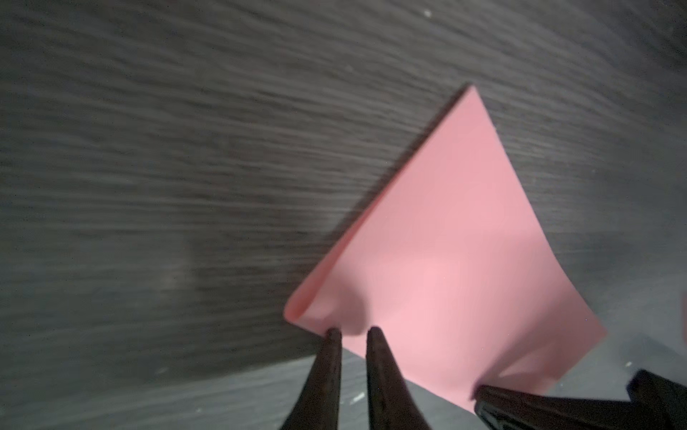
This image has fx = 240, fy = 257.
Operator: What is the distance between the camera and point (405, 320)?
Robot: 0.108 meters
Operator: Please give distance of point (380, 72) from point (405, 320).
Robot: 0.094 meters
Operator: What's the distance to point (98, 69) from the camera position?
Robot: 0.051 meters
Operator: Judge whether point (380, 72) lies more than 0.1 meters away from the camera. True or false?
Robot: False
Operator: Estimate how far from the lens point (345, 317) is.
Robot: 0.096 meters
